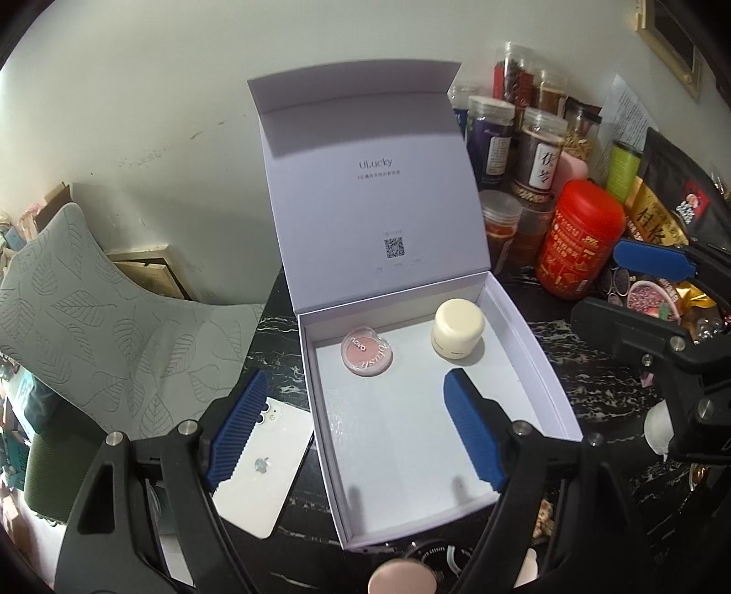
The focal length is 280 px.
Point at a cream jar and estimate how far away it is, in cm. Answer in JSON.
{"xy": [458, 328], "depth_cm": 26.3}
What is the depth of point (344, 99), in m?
0.26
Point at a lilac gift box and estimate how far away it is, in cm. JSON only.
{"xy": [374, 193], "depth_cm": 27.2}
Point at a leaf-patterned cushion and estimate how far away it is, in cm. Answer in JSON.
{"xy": [143, 362], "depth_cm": 57.6}
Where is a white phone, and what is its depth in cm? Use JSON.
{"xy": [250, 500], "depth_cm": 20.1}
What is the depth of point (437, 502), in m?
0.20
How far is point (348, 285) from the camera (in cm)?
28.2
